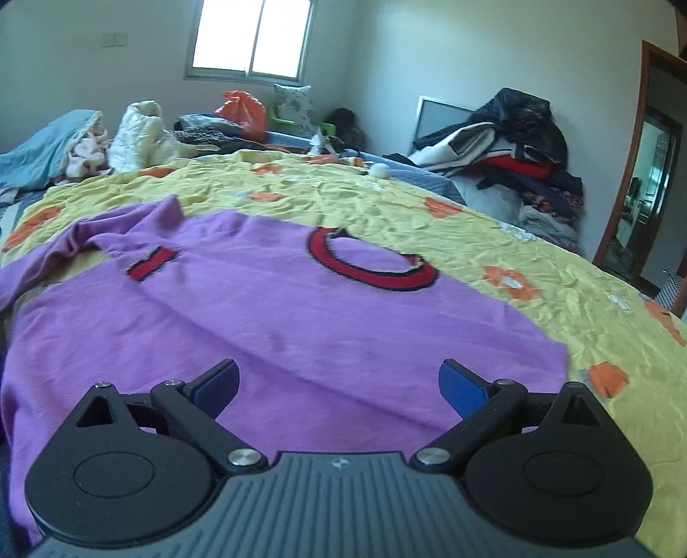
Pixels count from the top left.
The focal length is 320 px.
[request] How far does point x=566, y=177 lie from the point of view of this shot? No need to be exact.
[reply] 1.6 m
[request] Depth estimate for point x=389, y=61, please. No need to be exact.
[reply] 2.4 m
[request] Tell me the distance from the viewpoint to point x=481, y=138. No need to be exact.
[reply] 1.7 m
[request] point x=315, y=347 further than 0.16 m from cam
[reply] yes
